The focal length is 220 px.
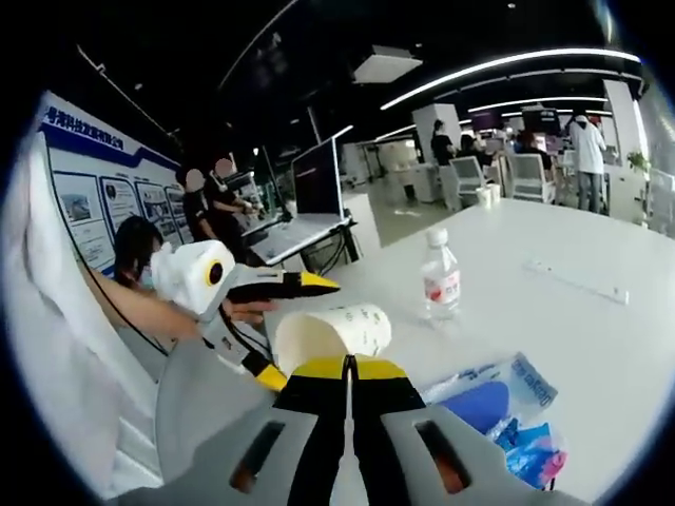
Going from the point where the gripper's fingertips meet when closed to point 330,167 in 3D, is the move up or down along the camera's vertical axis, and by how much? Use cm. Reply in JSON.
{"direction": "up", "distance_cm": 30.9}

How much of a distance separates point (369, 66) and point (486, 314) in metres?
3.405

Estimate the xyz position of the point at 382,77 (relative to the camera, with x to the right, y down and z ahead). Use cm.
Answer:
(55.5, -291.8, 271.3)

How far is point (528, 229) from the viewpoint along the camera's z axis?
0.561m

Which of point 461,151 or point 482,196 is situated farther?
point 461,151

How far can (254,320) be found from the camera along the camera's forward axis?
0.281 meters

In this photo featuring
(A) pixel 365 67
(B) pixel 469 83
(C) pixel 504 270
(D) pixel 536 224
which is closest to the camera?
(C) pixel 504 270

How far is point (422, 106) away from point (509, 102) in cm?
229.2

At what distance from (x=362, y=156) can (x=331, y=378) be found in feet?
17.919

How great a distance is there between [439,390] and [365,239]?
2021mm

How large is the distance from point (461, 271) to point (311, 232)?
1.360 feet

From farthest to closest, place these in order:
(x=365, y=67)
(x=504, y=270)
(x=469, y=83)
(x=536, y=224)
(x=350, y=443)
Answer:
(x=469, y=83) > (x=365, y=67) > (x=536, y=224) > (x=504, y=270) > (x=350, y=443)

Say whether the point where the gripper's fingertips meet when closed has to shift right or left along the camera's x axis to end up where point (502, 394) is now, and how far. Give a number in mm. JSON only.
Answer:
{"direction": "right", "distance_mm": 181}

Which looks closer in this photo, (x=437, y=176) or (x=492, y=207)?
(x=492, y=207)

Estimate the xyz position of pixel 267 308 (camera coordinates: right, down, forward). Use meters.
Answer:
(-0.104, 0.066, 0.270)

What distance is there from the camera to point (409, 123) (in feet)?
15.633

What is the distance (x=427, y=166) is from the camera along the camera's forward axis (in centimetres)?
394.9

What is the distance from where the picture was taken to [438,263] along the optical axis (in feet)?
1.015

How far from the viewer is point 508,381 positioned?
0.664 feet

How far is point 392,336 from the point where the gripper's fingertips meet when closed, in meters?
0.271

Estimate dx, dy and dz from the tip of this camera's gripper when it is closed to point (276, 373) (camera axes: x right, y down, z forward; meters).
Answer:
(-0.078, 0.054, 0.053)

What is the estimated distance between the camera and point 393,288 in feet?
1.708

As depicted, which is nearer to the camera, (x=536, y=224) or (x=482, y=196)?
(x=536, y=224)

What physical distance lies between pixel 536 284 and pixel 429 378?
1.040 feet

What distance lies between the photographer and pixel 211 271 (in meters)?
0.180

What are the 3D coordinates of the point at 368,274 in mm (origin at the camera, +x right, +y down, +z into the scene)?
(58, 49, 621)

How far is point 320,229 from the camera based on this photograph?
0.618m
